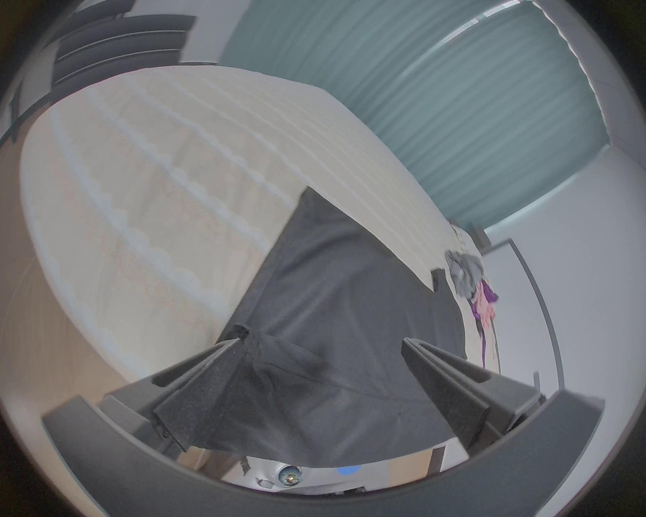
Question: Kindly provide the distance between the point at (414, 187) and the point at (338, 298).
[A] 48.8 cm [B] 98.7 cm [C] 24.1 cm
Answer: B

Question: Kindly provide the distance between the point at (180, 163) and the point at (403, 188).
[A] 36.2 cm [B] 75.7 cm
Answer: B

Question: Kindly provide the distance between the point at (303, 99) and the point at (292, 324).
[A] 44.3 cm [B] 120.0 cm [C] 26.9 cm [D] 72.9 cm
Answer: D

Question: which of the point at (303, 364) and the point at (414, 187) does the camera see from farther away
[A] the point at (303, 364) [B] the point at (414, 187)
Answer: B

Question: What is the depth value of the point at (303, 99)?
[A] 49.8 cm [B] 135.8 cm [C] 82.3 cm [D] 30.2 cm
Answer: A

Question: What's the camera's distance to the point at (292, 324)?
[A] 30.8 cm [B] 7.6 cm [C] 15.3 cm
Answer: C

Question: When you look at this photo, can you tell me which of the two, the point at (403, 188) or the point at (180, 163), is positioned farther away from the camera that took it?
[A] the point at (403, 188) [B] the point at (180, 163)
Answer: A

Question: Camera distance of the point at (338, 298)?
[A] 3.6 cm [B] 6.3 cm [C] 19.9 cm [D] 11.2 cm
Answer: C

